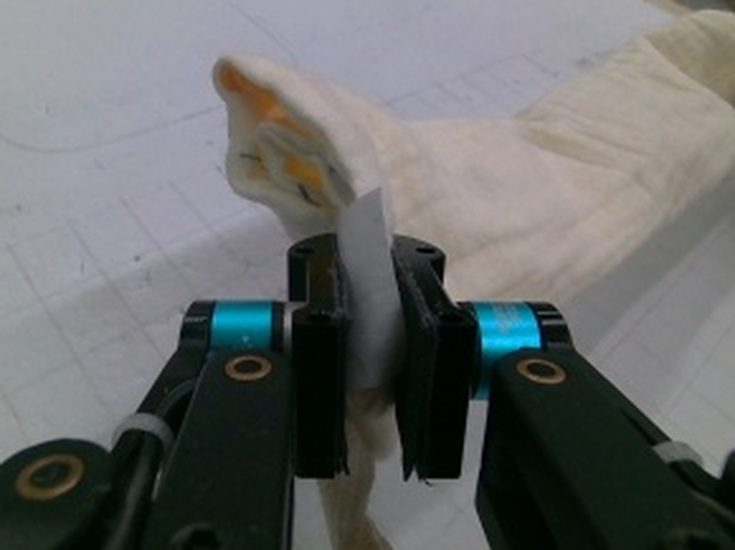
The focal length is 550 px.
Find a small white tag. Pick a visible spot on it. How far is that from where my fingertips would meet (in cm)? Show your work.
Where the fingertips would meet: at (354, 292), depth ≈ 11.4 cm
Small white tag: at (363, 236), depth ≈ 9.6 cm
Forward = object depth - fingertip depth = 9.6 - 11.4 = -1.8 cm
Right of the fingertips ≈ 0.0 cm
Down from the fingertips ≈ -1.1 cm
Straight-line distance = √(forward² + right² + down²) = √((-1.8)² + 0.0² + (-1.1)²) = 2.1 cm
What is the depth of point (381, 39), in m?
0.31
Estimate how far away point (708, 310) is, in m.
0.21
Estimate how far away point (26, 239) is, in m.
0.18
